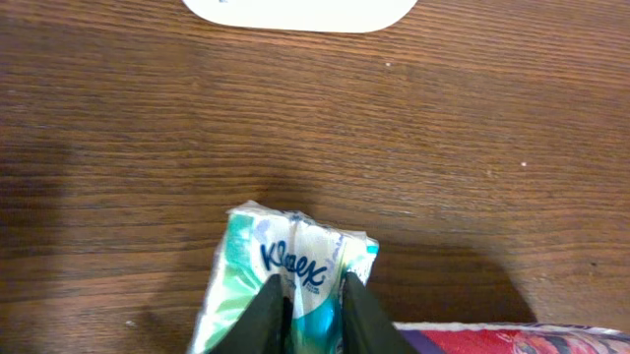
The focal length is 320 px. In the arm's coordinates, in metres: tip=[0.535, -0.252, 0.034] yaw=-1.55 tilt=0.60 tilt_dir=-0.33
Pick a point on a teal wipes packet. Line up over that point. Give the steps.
Teal wipes packet: pixel (277, 242)
Going straight down, the gripper lands at: (313, 290)
Gap right in the image ≈ -0.011 m
Gap up in the image ≈ 0.014 m
Image right, in the arm's axes = (cos(yaw), sin(yaw)) = (cos(-1.55), sin(-1.55)) = (0.021, -1.000)
Image up, in the arm's axes = (-sin(yaw), cos(yaw)) = (1.000, 0.021)
Move = gap right × image right + gap up × image up = -0.011 × (0.021, -1.000) + 0.014 × (1.000, 0.021) = (0.014, 0.011) m
Target = tip + move = (0.535, -0.252) + (0.014, 0.011) = (0.549, -0.241) m
Length of the move = √(0.014² + 0.011²) = 0.018 m
Already lined up (within 0.02 m)? 0.018 < 0.02, so yes
